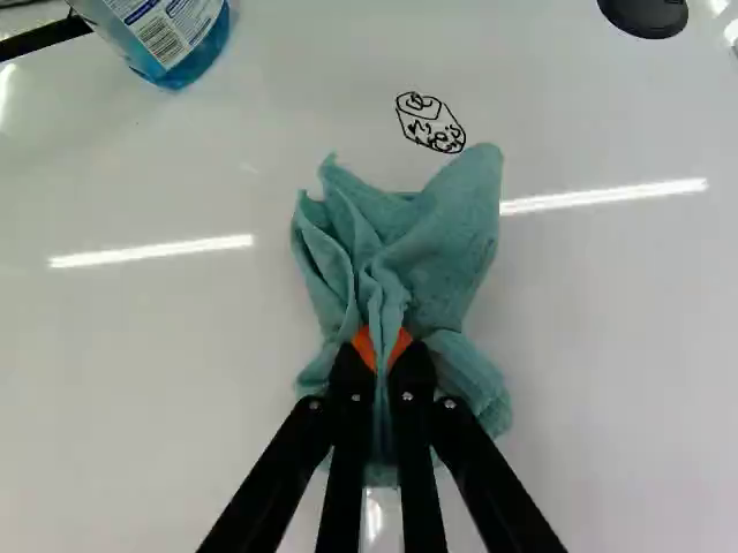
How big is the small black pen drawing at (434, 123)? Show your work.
Actual size: about 6.7 cm
Edges: (396, 109), (464, 135)
Apparent size = sqrt((464 - 396)^2 + (135 - 109)^2) = 73 px
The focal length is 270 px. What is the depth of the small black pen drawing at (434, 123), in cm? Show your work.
Depth = focal length * actual size / apparent size = 270 * 6.7 / 73 = 24.8 cm
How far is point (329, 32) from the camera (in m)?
0.265
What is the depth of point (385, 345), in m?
0.134
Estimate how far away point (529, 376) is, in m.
0.206
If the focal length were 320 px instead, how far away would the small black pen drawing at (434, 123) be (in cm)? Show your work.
Depth = focal length * actual size / apparent size = 320 * 6.7 / 73 = 29.4 cm
